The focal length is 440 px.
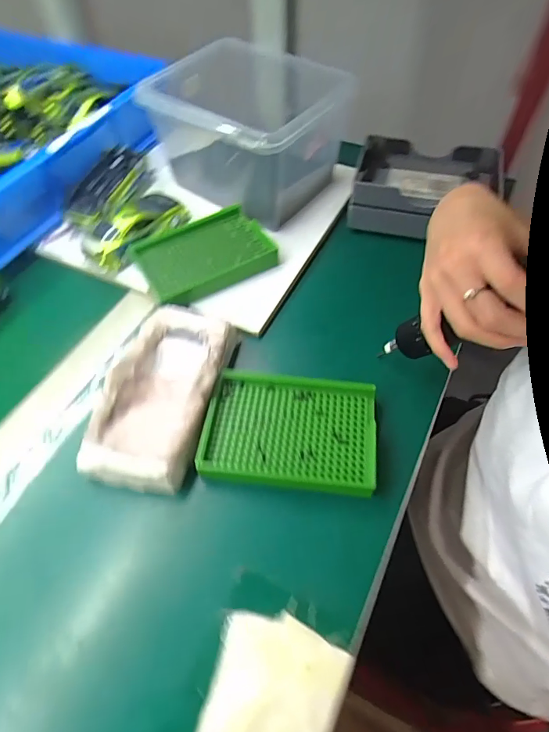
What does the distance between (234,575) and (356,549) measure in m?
0.091

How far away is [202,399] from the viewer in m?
0.359

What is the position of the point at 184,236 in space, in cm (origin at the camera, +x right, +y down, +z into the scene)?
(-9.8, -14.2, 48.2)

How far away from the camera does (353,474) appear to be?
34.1 centimetres

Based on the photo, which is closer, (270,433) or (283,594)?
(283,594)

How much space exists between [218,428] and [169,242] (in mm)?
230

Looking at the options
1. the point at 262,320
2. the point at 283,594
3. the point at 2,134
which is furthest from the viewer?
the point at 2,134

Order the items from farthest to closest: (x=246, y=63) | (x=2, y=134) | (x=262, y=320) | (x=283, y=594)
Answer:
(x=2, y=134) → (x=246, y=63) → (x=262, y=320) → (x=283, y=594)

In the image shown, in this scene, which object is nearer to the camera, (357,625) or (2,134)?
(357,625)

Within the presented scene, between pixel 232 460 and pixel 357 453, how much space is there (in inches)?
3.91

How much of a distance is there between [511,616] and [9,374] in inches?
22.41

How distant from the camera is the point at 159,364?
399 millimetres

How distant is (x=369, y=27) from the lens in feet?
1.894

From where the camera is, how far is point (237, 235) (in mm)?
489

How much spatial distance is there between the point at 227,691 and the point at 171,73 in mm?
577

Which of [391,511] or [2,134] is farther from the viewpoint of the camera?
[2,134]

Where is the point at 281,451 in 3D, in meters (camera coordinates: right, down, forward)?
(0.005, 0.069, 0.354)

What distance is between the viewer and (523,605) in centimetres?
33.9

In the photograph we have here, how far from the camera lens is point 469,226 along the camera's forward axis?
11.42 inches

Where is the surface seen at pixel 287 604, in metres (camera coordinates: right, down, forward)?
(0.009, 0.164, 0.302)

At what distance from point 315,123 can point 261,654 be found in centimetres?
44.6

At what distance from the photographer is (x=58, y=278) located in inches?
19.58

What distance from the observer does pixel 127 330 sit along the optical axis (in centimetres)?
45.2
